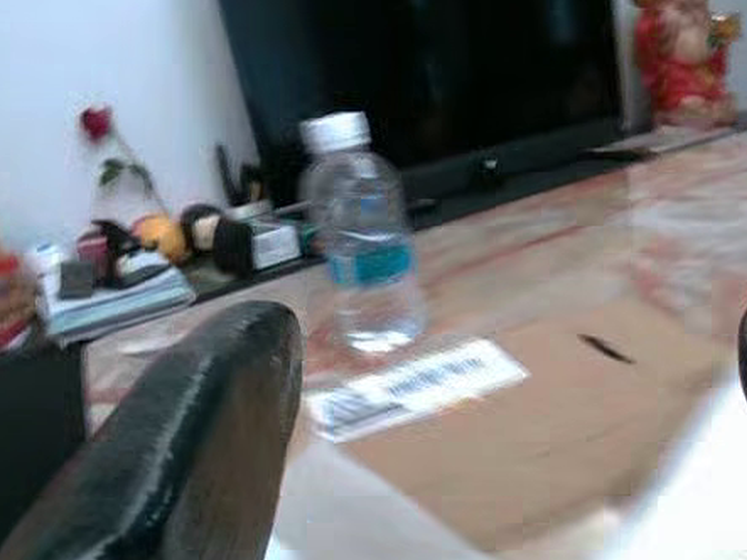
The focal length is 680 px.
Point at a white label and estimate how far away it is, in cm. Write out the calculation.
Location: (420, 387)
Edges: (316, 420), (511, 359)
Size in the image = sqrt((511 - 316)**2 + (420 - 359)**2) = 204 px
True size ~ 9.9 cm
Depth = focal length * true size / size in the image = 680 * 9.9 / 204 = 33.0 cm
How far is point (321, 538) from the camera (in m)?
0.235
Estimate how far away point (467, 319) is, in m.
0.426
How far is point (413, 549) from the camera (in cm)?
22.9
